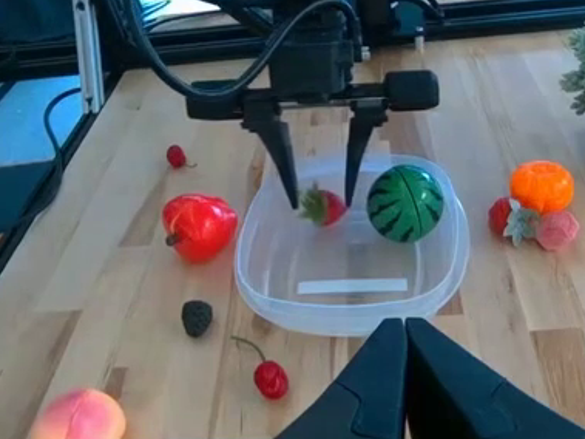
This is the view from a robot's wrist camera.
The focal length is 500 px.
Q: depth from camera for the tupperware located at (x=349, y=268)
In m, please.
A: 0.42 metres
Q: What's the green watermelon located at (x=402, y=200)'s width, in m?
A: 0.06 metres
